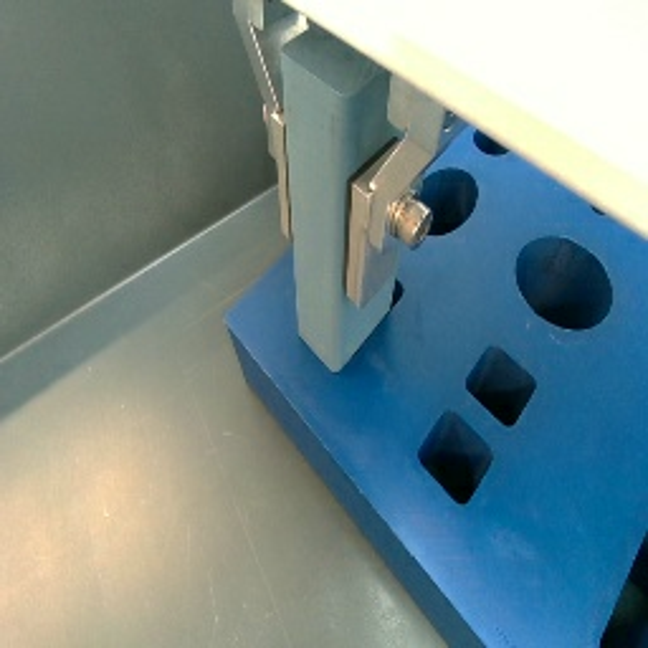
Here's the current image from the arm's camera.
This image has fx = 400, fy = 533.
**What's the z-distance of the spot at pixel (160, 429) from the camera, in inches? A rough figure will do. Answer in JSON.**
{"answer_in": 9}

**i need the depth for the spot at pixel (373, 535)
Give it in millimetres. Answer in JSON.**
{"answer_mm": 173}

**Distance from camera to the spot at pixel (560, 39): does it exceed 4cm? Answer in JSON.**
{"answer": true}

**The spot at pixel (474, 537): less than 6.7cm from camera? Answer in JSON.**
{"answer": false}

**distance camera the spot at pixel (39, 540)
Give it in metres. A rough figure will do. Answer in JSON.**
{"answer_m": 0.20}

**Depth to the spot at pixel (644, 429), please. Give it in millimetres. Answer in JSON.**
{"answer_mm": 154}

